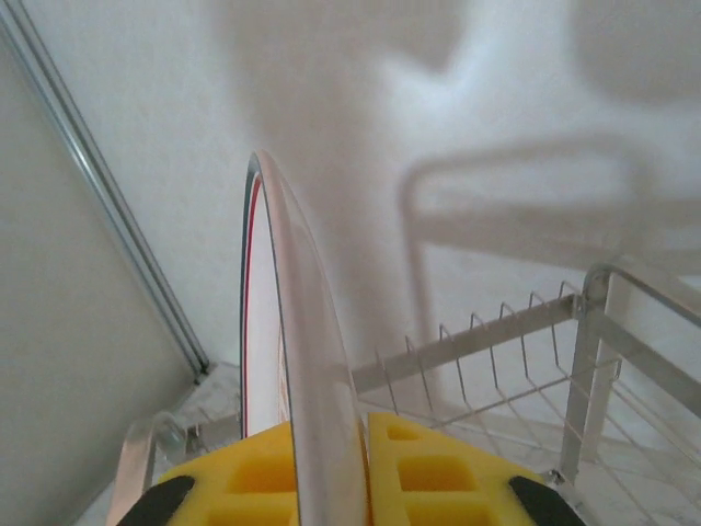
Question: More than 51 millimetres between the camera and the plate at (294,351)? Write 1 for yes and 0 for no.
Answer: 1

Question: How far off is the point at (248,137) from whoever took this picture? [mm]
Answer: 541 millimetres.

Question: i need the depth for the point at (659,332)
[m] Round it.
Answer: 0.45 metres.

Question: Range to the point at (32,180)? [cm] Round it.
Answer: 67 centimetres.

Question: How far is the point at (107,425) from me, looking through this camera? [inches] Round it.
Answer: 32 inches.

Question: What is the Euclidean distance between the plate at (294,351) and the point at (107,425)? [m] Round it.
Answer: 0.93 metres.

